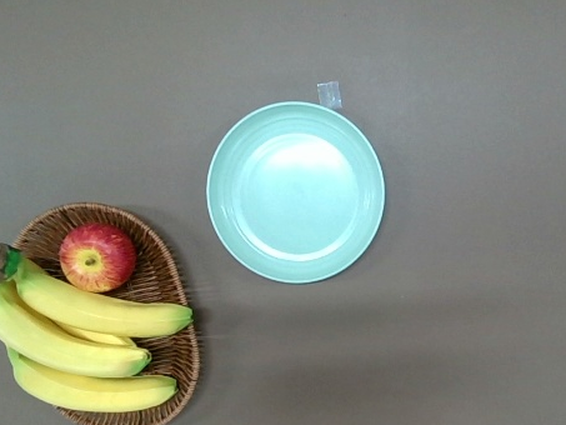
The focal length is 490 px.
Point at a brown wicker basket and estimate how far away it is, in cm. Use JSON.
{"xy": [155, 281], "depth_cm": 56.5}
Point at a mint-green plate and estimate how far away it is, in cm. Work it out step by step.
Location: (294, 181)
Edges: (295, 103), (295, 283)
Span in the image = 283 - 103 = 180 px
True span ≈ 19.7 cm
Depth = focal length · true span / span in the image = 490 · 19.7 / 180 = 53.6 cm
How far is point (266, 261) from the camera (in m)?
0.555
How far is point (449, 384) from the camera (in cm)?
59.1
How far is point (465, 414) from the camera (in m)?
0.597
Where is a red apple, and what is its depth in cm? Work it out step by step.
Location: (96, 253)
Edges: (97, 223), (97, 291)
Span in the image = 291 - 223 = 68 px
True span ≈ 7.4 cm
Depth = focal length · true span / span in the image = 490 · 7.4 / 68 = 53.3 cm
